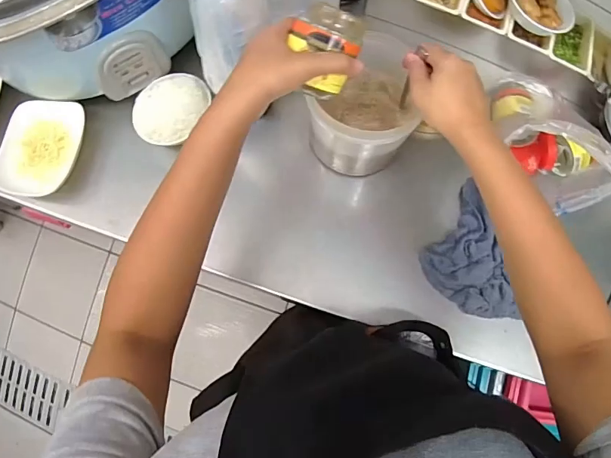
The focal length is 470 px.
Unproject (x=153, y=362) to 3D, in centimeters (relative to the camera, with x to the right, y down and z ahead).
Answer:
(-12.2, 10.2, 34.3)

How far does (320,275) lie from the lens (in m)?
0.677

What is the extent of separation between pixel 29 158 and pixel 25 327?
3.228ft

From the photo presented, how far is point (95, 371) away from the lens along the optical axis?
0.323 metres

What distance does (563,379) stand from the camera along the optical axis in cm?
30.6

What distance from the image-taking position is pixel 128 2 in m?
0.471

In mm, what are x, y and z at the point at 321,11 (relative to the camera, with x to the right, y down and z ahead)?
(10, -199, 390)

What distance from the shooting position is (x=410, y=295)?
0.614 m

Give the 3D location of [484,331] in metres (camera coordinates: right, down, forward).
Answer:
(0.242, 0.136, 0.586)

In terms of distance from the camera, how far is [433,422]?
0.816 ft

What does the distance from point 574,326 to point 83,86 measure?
65.2 centimetres

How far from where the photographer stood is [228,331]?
1351mm

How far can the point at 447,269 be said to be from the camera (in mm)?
592

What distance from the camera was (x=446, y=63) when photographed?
1.335 feet

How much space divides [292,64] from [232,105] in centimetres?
6.2
